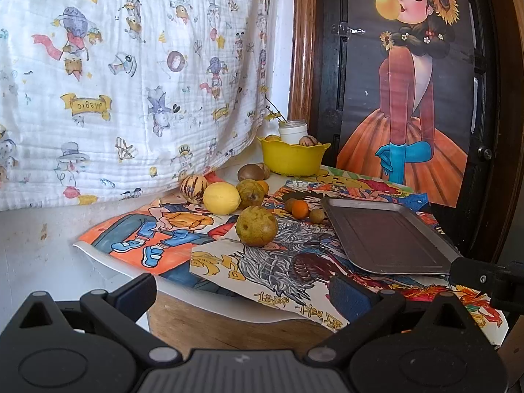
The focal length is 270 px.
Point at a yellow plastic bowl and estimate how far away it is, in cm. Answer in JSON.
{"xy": [286, 160], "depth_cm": 71.4}
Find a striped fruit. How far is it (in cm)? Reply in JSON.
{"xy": [194, 184], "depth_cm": 45.8}
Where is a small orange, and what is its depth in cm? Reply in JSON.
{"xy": [300, 209], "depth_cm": 44.3}
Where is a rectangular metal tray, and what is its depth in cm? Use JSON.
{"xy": [383, 237], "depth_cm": 40.2}
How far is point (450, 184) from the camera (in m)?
0.91
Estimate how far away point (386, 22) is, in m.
0.80
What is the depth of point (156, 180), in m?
0.39
